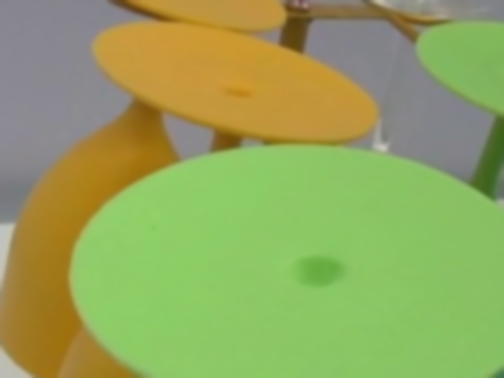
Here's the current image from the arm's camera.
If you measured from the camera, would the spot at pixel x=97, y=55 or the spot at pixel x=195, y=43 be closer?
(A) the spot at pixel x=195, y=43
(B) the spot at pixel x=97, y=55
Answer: (B) the spot at pixel x=97, y=55
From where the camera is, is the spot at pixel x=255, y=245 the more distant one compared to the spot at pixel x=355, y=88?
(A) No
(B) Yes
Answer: (A) No
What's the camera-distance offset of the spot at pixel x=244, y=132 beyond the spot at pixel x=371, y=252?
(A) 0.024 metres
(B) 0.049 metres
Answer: (B) 0.049 metres
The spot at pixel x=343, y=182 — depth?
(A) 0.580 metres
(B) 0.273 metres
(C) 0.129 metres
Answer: (C) 0.129 metres
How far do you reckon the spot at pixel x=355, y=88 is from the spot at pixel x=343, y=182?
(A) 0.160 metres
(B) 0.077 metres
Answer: (B) 0.077 metres
